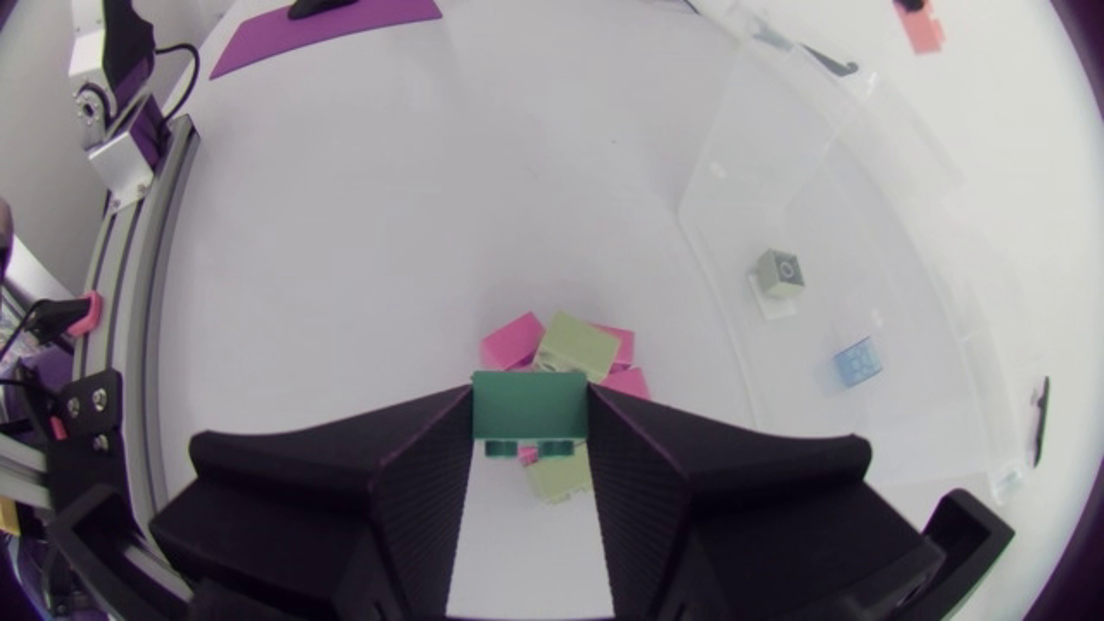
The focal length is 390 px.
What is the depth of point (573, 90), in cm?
37.3
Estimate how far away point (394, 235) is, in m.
0.254
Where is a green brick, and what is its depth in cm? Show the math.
Pixel: (526, 404)
Opposite edges: (530, 373), (530, 440)
Apparent size = 440 - 373 = 67 px
Real size ≈ 1.8 cm
Distance from the camera = focal length · real size / apparent size = 390 · 1.8 / 67 = 10.5 cm
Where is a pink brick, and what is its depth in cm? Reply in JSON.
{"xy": [508, 347], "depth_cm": 19.5}
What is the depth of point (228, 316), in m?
0.205
